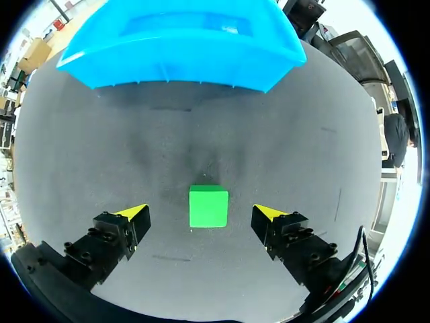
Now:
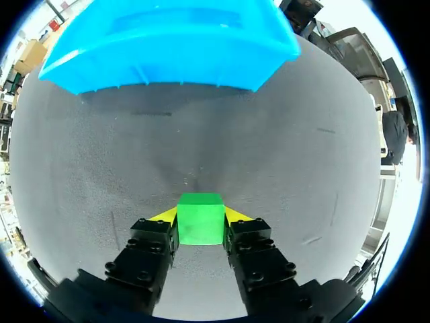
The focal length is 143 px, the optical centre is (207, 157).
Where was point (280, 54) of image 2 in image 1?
[290, 59]
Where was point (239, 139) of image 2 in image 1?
[251, 136]
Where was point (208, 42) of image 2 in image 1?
[229, 46]
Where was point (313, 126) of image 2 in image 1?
[318, 127]
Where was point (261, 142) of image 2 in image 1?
[271, 140]
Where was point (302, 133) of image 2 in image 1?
[307, 133]
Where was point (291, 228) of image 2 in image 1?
hidden
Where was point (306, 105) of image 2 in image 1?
[311, 107]
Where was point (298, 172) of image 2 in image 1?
[305, 169]
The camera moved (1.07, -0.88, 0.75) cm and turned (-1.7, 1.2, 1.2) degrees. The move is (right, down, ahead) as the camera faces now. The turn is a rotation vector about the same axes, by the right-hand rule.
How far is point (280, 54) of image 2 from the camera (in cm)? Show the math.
Match in image 1: (290, 59)
Lens distortion: too large to triangulate
Depth by eye ≈ 6.2 cm
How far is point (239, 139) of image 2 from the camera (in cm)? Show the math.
Match in image 1: (251, 136)
Lens distortion: small
Without the rotation = (251, 136) rotated by (1.7, -1.2, -1.2) degrees = (247, 131)
Shift in x = 247 - 239 = 8 px, too small to triangulate
Depth by eye ≈ 12.1 cm
